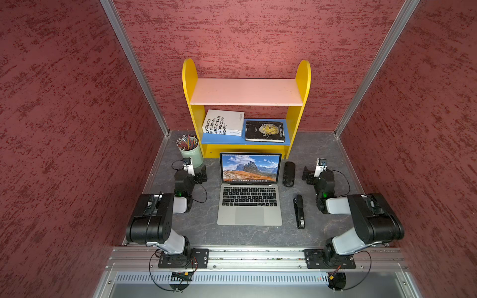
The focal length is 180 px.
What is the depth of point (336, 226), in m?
0.846
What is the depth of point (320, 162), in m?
0.815
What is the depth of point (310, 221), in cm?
86.7
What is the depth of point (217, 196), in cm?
93.5
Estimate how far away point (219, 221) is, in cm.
84.6
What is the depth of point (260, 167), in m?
0.906
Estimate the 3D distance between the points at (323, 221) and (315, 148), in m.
0.451
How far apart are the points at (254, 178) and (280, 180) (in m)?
0.154
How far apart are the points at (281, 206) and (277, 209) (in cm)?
2.8
